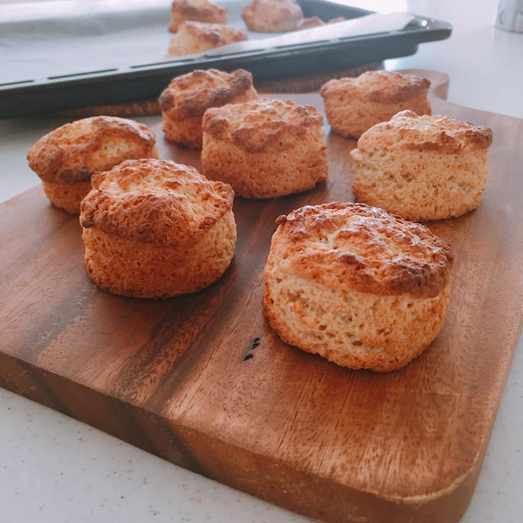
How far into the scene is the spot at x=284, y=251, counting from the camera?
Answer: ~29.4 cm.
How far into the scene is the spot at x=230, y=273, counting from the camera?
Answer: ~33.5 cm.
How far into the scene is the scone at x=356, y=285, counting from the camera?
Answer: ~27.1 cm.
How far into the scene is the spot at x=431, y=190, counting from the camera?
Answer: ~36.3 cm.
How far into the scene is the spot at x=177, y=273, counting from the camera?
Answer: ~31.8 cm.
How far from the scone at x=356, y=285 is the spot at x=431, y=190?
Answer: ~10.8 cm.
